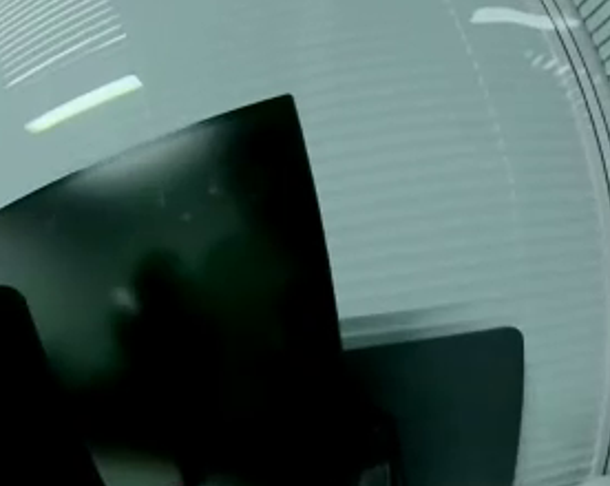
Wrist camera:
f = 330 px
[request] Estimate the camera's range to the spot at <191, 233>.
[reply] 0.218 m.
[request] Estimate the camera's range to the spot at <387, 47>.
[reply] 0.457 m.
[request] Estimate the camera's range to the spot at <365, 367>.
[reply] 0.350 m.
